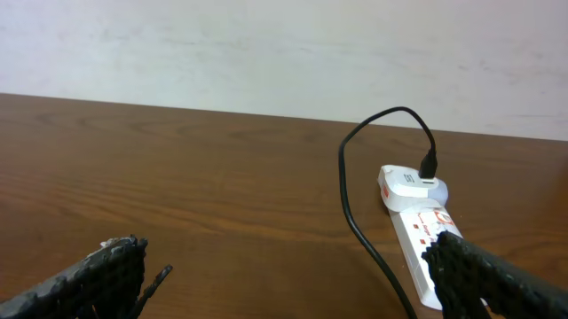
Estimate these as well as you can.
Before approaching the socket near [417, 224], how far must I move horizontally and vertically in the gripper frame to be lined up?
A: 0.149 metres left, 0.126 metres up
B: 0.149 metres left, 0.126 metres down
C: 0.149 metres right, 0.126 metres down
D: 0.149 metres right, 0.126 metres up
C

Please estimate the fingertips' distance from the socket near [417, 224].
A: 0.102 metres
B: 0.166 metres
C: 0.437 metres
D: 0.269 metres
D

